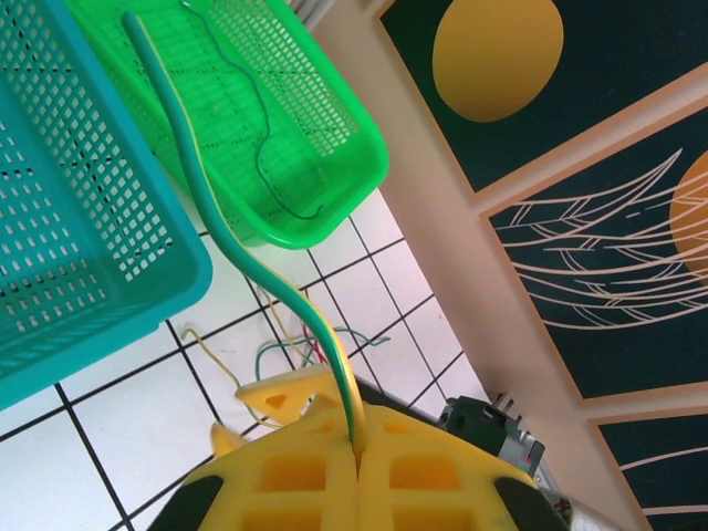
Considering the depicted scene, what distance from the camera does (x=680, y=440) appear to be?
586mm

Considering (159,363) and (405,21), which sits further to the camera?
(405,21)

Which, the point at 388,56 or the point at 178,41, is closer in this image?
the point at 178,41

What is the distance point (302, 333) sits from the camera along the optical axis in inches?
19.88

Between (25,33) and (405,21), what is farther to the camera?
(405,21)

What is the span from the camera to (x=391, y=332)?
59.9cm

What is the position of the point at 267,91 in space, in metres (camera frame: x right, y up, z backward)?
(-0.115, 0.240, -0.591)

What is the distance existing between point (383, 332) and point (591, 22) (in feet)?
1.48

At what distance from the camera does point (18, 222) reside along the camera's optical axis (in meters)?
0.36

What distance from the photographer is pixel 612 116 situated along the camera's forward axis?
524 mm

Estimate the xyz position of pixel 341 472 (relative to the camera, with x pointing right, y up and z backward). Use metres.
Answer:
(-0.002, -0.031, -0.066)

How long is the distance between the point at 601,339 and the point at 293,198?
468 mm

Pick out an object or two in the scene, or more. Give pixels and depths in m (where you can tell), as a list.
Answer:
- dark wire (258, 156)
- green-and-yellow cable (238, 249)
- green basket (332, 122): 0.584 m

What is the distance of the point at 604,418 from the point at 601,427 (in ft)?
0.06

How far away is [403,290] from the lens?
0.65 metres

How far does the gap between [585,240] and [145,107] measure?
1.790ft

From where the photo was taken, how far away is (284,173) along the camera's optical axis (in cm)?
56.6

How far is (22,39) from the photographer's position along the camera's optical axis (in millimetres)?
357
